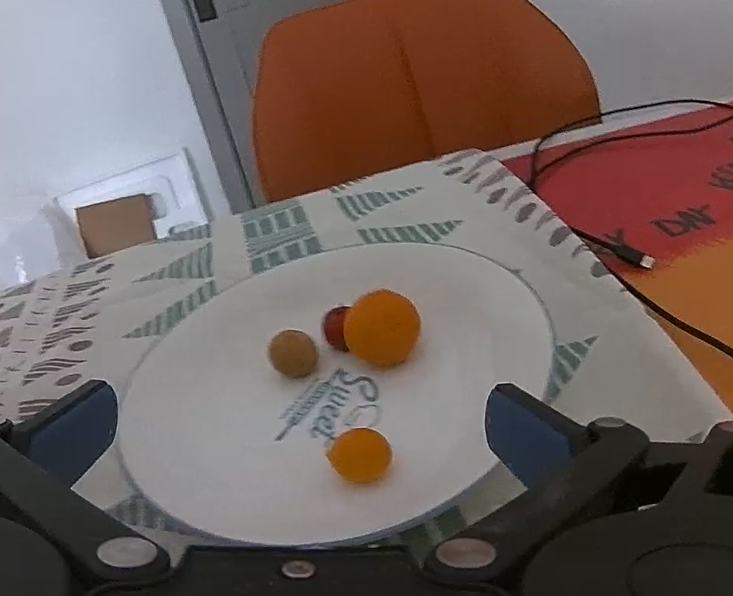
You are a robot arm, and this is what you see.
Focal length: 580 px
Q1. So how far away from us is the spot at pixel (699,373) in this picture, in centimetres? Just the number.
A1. 22.9

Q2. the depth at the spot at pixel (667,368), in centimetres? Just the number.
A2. 24.0

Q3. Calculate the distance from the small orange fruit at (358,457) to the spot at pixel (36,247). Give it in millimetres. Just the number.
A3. 1610

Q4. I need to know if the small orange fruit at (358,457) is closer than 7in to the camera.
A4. nope

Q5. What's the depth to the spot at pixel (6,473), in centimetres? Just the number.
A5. 6.7

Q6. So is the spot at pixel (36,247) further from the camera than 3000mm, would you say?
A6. nope

